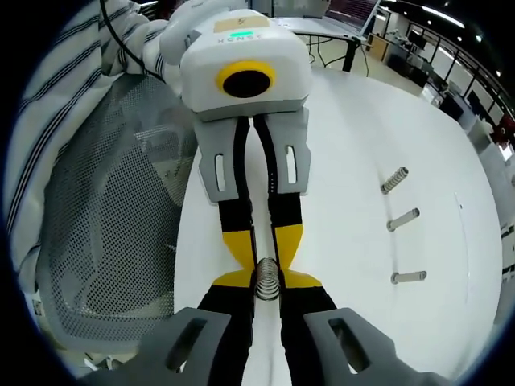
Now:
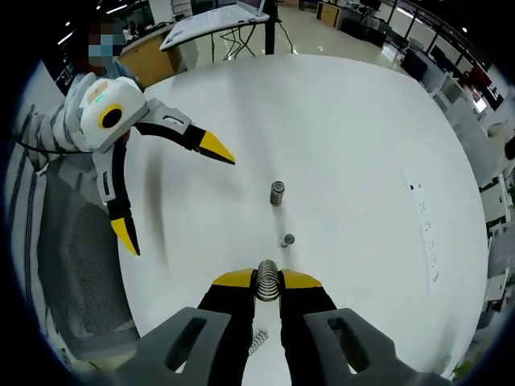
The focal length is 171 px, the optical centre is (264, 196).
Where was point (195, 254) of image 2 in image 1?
[311, 226]
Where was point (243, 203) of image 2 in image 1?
[360, 186]
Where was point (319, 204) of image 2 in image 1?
[411, 202]
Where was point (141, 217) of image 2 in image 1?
hidden
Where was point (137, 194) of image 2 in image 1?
hidden
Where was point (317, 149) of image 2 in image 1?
[405, 159]
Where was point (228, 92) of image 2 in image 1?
[329, 93]
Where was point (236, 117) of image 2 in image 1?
[342, 114]
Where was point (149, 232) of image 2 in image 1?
hidden
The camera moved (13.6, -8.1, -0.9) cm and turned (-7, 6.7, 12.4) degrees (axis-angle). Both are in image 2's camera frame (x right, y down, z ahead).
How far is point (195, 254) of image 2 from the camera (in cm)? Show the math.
In image 1: (311, 226)
Lens distortion: too large to triangulate
Estimated depth ≈ 21.7 cm
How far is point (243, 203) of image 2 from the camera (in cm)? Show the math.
In image 1: (360, 186)
Lens distortion: too large to triangulate
Estimated depth ≈ 24.2 cm
